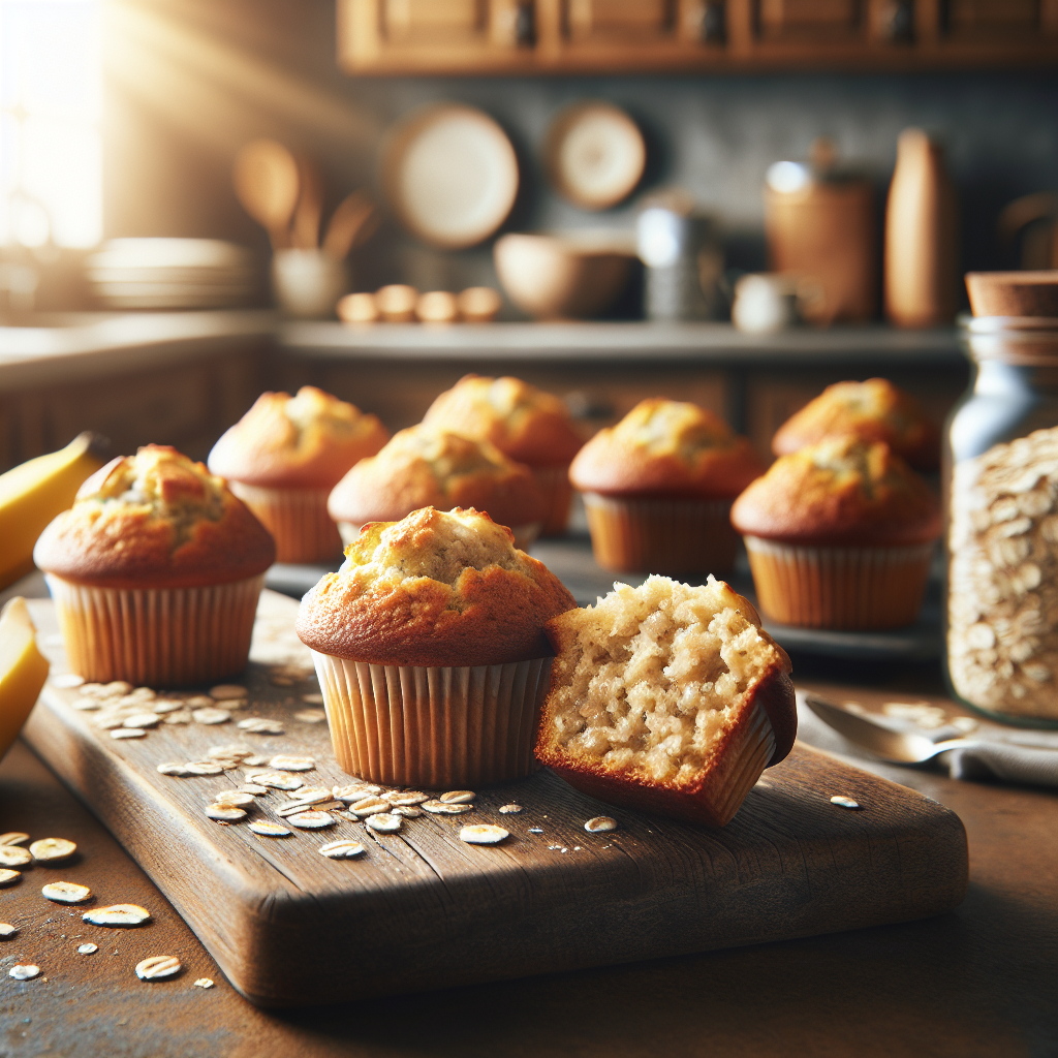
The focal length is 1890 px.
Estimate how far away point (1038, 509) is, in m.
0.574
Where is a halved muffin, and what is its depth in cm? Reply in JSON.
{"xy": [667, 699], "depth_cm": 48.8}
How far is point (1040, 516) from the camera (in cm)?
57.3
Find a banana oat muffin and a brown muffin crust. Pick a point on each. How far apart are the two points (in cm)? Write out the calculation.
Banana oat muffin: at (433, 650), depth ≈ 52.2 cm
Brown muffin crust: at (434, 596), depth ≈ 52.4 cm
Gap across the image ≈ 1.5 cm
Depth gap = 52.4 - 52.2 = 0.2 cm
Straight-line distance = √(gap across the image² + depth gap²) = √(1.5² + 0.2²) = 1.5 cm
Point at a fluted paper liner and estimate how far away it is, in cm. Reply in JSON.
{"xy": [433, 720], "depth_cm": 52.4}
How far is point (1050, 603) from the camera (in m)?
0.570
